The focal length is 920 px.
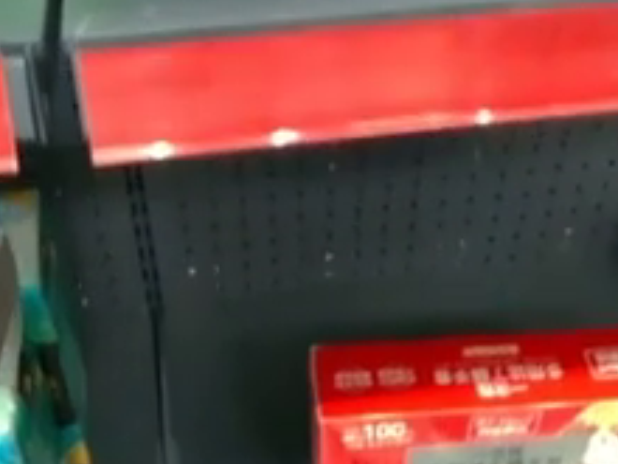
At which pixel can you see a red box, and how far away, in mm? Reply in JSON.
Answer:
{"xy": [490, 426], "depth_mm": 584}

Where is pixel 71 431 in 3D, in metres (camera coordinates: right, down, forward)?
(-0.172, 0.144, 0.650)

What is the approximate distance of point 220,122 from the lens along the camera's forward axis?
0.34 m

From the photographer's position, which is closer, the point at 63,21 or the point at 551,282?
the point at 63,21

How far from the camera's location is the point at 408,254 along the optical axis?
0.83 m

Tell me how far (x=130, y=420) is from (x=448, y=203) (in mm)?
322

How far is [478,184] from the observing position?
791mm

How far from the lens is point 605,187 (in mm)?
813

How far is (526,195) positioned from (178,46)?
0.53 meters

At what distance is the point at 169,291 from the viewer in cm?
82.1

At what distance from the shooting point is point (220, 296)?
0.83 meters

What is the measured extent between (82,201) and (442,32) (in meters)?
0.47

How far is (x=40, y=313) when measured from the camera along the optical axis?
57.8 cm

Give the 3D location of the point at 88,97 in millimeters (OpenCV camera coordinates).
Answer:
(-79, -47, 329)

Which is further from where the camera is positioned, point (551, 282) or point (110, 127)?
point (551, 282)

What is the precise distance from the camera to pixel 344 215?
794 millimetres

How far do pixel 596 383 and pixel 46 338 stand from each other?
0.36 m
